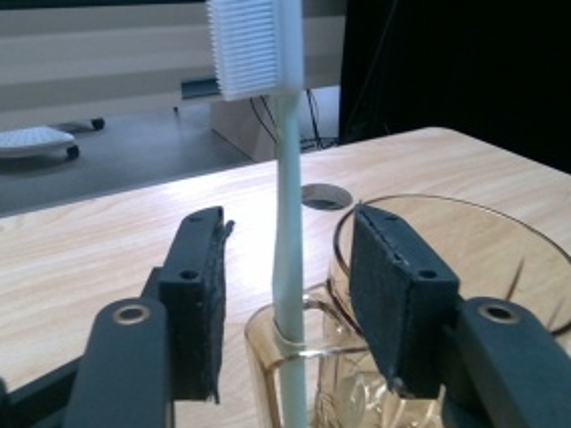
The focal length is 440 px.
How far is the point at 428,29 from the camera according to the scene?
140.5 centimetres

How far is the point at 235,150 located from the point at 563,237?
1704 mm

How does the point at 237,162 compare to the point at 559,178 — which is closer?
the point at 559,178

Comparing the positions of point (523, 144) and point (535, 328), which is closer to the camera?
point (535, 328)

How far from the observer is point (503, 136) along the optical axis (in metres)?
1.372

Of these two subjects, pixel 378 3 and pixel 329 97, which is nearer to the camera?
pixel 378 3

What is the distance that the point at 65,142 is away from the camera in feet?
5.614

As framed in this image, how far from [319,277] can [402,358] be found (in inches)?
8.59

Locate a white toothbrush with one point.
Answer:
[287, 166]

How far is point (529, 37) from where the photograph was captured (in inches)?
49.05

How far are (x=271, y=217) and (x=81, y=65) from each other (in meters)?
1.133

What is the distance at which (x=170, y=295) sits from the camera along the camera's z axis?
0.071 m

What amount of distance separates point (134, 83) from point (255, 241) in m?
1.186

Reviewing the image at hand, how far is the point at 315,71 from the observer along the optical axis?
1688 millimetres

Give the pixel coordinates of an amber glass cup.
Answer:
[523, 269]

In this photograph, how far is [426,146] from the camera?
51.7 cm

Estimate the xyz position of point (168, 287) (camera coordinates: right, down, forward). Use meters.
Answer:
(-0.020, 0.012, 0.071)

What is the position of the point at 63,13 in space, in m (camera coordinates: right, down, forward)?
(-0.606, -0.550, 1.136)

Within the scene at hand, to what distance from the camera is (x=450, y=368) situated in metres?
0.074
